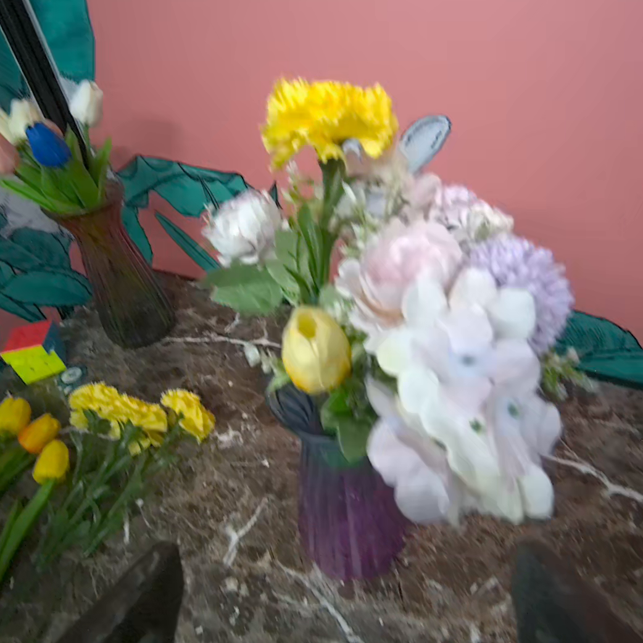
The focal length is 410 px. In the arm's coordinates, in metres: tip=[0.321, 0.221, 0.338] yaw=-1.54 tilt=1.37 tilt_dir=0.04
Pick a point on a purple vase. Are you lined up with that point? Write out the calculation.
Purple vase: at (355, 524)
Where the gripper would land if lowered straight down: below the image
Gap right in the image ≈ -0.010 m
Gap up in the image ≈ 0.123 m
Image right, in the arm's axes = (cos(yaw), sin(yaw)) = (cos(-1.54), sin(-1.54)) = (0.031, -1.000)
Image up, in the arm's axes = (-sin(yaw), cos(yaw)) = (1.000, 0.031)
Move = gap right × image right + gap up × image up = -0.010 × (0.031, -1.000) + 0.123 × (1.000, 0.031) = (0.123, 0.014) m
New position = tip + move = (0.321, 0.221) + (0.123, 0.014) = (0.444, 0.235) m
Distance to move = √(0.123² + 0.014²) = 0.124 m
Lined up (within 0.02 m)? 0.124 ≥ 0.02, so no
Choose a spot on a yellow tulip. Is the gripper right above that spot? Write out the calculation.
Yellow tulip: at (318, 363)
Where the gripper would land if lowered straight down: below the image
Gap right in the image ≈ -0.014 m
Gap up in the image ≈ 0.089 m
Image right, in the arm's axes = (cos(yaw), sin(yaw)) = (cos(-1.54), sin(-1.54)) = (0.031, -1.000)
Image up, in the arm's axes = (-sin(yaw), cos(yaw)) = (1.000, 0.031)
Move = gap right × image right + gap up × image up = -0.014 × (0.031, -1.000) + 0.089 × (1.000, 0.031) = (0.089, 0.017) m
New position = tip + move = (0.321, 0.221) + (0.089, 0.017) = (0.410, 0.238) m
Distance to move = √(0.089² + 0.017²) = 0.091 m
Lined up (within 0.02 m)? 0.091 ≥ 0.02, so no
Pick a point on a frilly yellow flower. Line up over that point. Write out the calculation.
Frilly yellow flower: at (321, 113)
Where the gripper would land if lowered straight down: below the image
Gap right in the image ≈ -0.007 m
Gap up in the image ≈ 0.169 m
Image right, in the arm's axes = (cos(yaw), sin(yaw)) = (cos(-1.54), sin(-1.54)) = (0.031, -1.000)
Image up, in the arm's axes = (-sin(yaw), cos(yaw)) = (1.000, 0.031)
Move = gap right × image right + gap up × image up = -0.007 × (0.031, -1.000) + 0.169 × (1.000, 0.031) = (0.169, 0.012) m
New position = tip + move = (0.321, 0.221) + (0.169, 0.012) = (0.490, 0.233) m
Distance to move = √(0.169² + 0.012²) = 0.169 m
Already lined up (within 0.02 m)? 0.169 ≥ 0.02, so no
